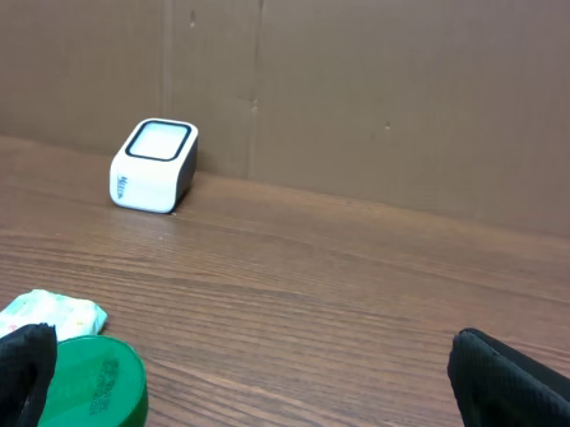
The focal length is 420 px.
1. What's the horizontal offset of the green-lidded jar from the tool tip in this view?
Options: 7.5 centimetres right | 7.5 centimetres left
7.5 centimetres left
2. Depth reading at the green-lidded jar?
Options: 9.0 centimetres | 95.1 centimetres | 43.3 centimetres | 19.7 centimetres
19.7 centimetres
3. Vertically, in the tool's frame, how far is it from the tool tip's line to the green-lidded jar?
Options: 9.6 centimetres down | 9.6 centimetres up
9.6 centimetres down
